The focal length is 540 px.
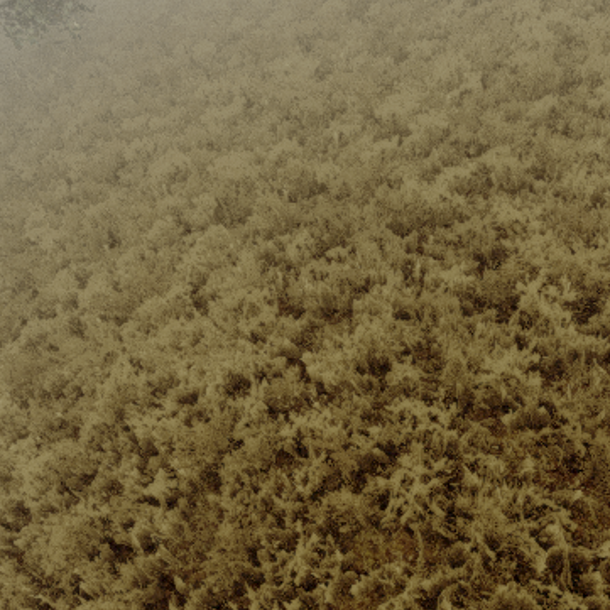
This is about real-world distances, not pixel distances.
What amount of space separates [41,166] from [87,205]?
194cm

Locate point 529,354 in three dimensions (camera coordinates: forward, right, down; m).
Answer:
(5.39, 2.15, 0.50)

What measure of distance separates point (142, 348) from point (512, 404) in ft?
14.8

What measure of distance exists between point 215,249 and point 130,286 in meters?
1.46

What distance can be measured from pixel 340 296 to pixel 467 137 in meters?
3.23

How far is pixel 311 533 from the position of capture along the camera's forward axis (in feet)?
15.7

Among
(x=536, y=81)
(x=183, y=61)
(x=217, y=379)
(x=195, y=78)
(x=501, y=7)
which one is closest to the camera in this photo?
(x=217, y=379)

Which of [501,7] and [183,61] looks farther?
[183,61]

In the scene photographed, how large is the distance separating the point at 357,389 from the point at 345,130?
17.6ft

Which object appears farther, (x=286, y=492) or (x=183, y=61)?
(x=183, y=61)

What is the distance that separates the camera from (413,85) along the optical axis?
995 centimetres

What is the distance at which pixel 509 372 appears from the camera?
17.1 feet

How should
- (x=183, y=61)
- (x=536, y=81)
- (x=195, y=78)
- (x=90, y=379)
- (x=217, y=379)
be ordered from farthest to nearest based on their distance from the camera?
(x=183, y=61) → (x=195, y=78) → (x=536, y=81) → (x=90, y=379) → (x=217, y=379)

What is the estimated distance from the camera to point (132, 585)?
15.8 ft

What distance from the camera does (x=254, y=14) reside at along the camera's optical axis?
15.7 m

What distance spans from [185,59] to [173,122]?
4.01 metres

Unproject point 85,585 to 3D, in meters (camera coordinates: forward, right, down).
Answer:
(4.83, -2.10, 2.68)

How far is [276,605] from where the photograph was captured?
13.9ft

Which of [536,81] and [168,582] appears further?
[536,81]

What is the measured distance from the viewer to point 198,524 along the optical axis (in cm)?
502

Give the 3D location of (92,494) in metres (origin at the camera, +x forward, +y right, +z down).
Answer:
(5.91, -2.46, 2.19)

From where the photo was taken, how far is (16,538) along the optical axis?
225 inches

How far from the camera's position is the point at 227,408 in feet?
18.5
